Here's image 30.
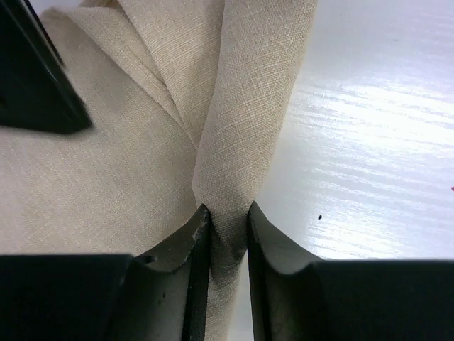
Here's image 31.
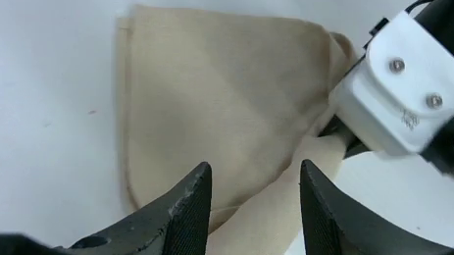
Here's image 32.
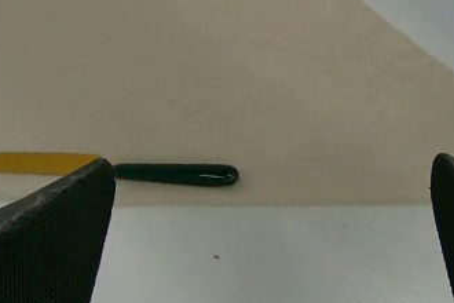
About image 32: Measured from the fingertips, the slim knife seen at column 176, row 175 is 209 mm away.
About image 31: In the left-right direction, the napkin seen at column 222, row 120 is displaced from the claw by 25 mm to the left.
